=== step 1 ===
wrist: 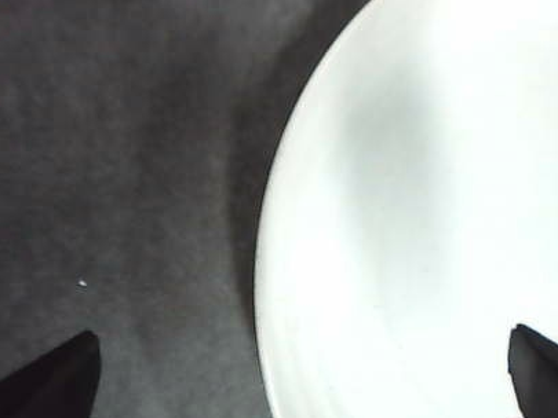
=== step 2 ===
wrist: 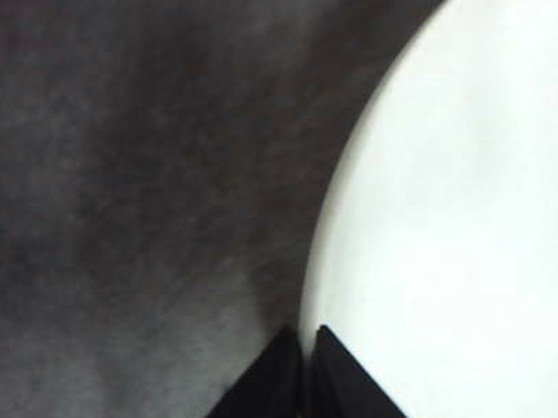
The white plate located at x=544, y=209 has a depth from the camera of 16.6 cm.
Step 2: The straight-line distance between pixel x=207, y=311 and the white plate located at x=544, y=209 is 9.3 cm.
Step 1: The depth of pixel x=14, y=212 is 16.2 cm.
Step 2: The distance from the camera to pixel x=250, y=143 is 14.7 cm.
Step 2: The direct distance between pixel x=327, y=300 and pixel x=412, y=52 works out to 5.8 cm.
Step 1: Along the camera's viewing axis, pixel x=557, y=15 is 18.9 cm out.
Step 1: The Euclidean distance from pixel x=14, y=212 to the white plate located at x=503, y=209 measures 14.0 cm.
